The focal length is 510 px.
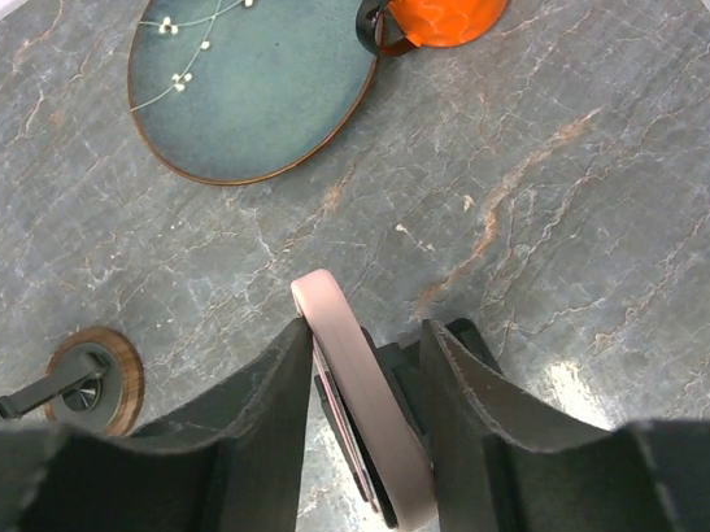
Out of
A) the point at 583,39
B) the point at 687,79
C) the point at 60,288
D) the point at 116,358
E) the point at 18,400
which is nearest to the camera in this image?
the point at 687,79

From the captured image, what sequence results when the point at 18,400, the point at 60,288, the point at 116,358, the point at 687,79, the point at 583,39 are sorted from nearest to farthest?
the point at 687,79 → the point at 583,39 → the point at 18,400 → the point at 116,358 → the point at 60,288

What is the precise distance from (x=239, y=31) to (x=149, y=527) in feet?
1.36

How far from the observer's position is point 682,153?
29.6cm

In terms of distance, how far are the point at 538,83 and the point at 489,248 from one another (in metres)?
0.12

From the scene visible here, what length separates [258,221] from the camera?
381mm

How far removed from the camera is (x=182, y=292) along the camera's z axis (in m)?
0.39

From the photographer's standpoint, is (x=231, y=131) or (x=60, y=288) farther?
(x=60, y=288)

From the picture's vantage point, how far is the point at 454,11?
30.7 centimetres

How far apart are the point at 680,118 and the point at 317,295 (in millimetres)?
280

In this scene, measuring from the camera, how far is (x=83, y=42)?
46.4cm

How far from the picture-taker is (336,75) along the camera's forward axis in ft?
1.19

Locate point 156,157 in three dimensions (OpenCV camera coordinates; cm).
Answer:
(-16.3, -8.9, 42.0)

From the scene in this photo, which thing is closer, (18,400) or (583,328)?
(583,328)

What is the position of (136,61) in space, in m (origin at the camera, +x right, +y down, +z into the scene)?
(-0.174, -0.164, 0.409)

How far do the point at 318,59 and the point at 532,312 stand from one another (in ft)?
0.77

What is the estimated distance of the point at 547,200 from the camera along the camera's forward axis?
1.041 feet

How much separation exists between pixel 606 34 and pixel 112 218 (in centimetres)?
39.5

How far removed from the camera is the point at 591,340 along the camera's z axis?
0.979ft

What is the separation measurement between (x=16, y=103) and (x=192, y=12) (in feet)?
0.67

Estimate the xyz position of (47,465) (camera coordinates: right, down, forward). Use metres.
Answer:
(-0.020, 0.013, 0.034)

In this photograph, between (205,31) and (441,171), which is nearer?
(441,171)

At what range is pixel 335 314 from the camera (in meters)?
0.14
